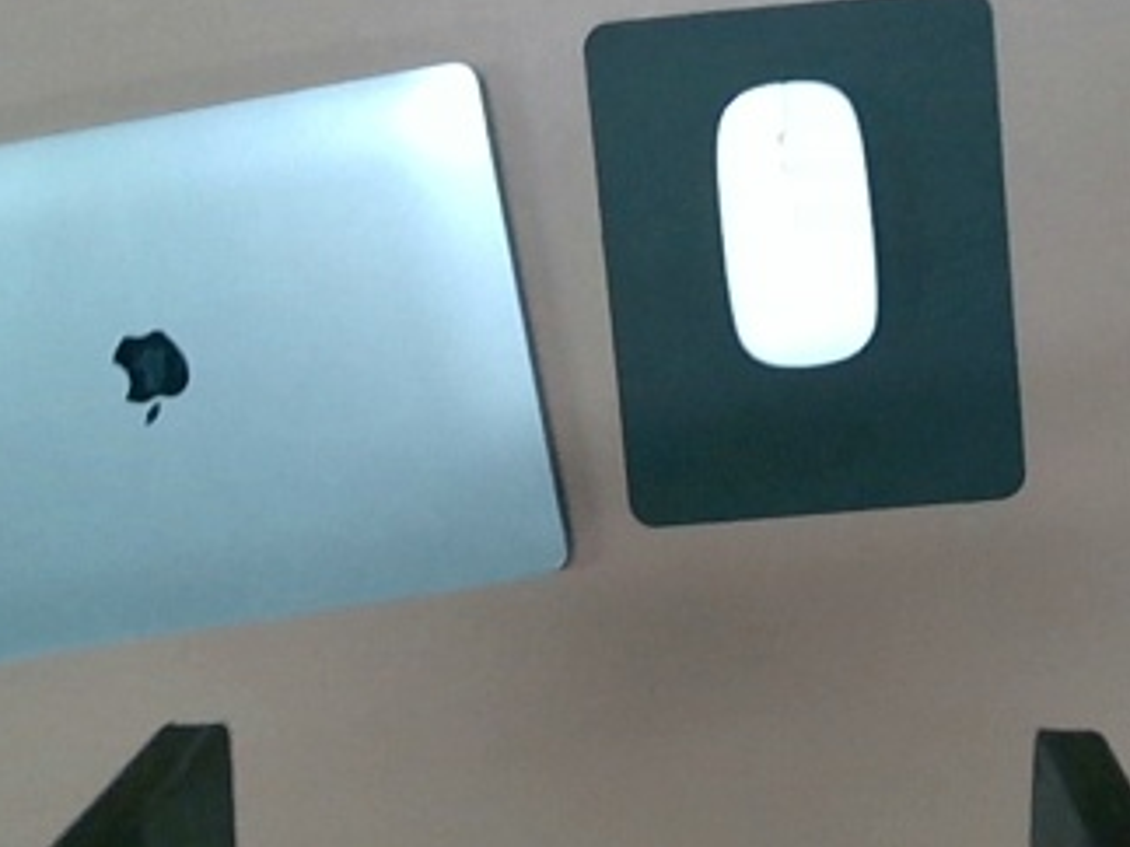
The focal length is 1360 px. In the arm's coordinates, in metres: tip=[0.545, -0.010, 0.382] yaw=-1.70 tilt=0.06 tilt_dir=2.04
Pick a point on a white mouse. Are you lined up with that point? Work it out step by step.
White mouse: at (792, 148)
Spot straight below the gripper: (741, 289)
Gap right in the image ≈ 0.022 m
Gap up in the image ≈ 0.056 m
Image right, in the arm's axes = (cos(yaw), sin(yaw)) = (cos(-1.70), sin(-1.70)) = (-0.129, -0.992)
Image up, in the arm's axes = (-sin(yaw), cos(yaw)) = (0.992, -0.129)
Move = gap right * image right + gap up * image up = 0.022 * (-0.129, -0.992) + 0.056 * (0.992, -0.129) = (0.053, -0.029) m
Goal = tip + move = (0.545, -0.010) + (0.053, -0.029) = (0.598, -0.039) m
Length of the move = sqrt(0.053^2 + (-0.029)^2) = 0.060 m
Lined up (within 0.02 m)? 0.060 >= 0.02, so no
